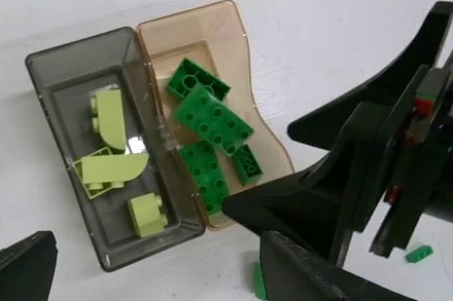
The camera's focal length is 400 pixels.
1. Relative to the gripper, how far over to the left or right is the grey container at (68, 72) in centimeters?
Best guess: 7.5 cm left.
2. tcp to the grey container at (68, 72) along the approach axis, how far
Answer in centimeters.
Around 19.7 cm forward.
